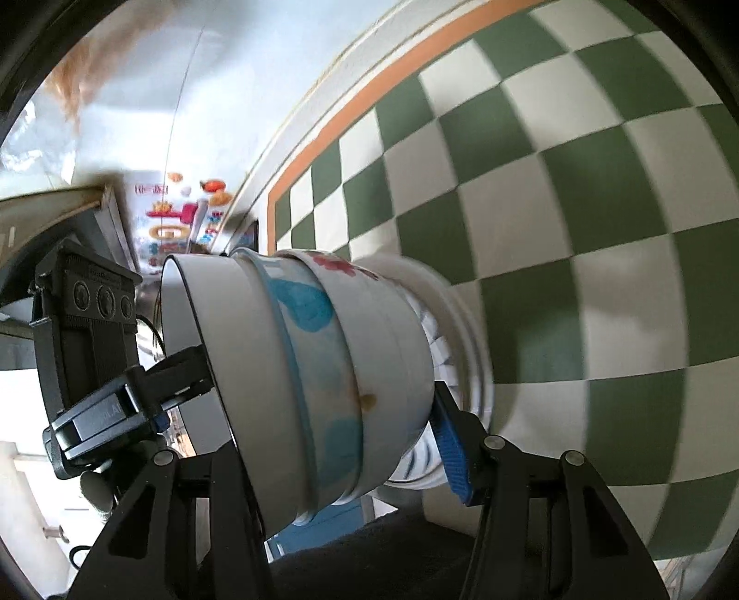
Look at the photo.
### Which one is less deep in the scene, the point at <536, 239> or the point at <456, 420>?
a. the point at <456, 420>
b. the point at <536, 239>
a

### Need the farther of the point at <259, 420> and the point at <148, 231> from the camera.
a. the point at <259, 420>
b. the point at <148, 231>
b

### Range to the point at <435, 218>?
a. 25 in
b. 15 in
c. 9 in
c

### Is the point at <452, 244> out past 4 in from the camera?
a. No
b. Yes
b

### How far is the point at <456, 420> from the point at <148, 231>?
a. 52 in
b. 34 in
b

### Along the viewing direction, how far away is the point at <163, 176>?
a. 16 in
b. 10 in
a

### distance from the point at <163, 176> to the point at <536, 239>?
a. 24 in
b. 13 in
a

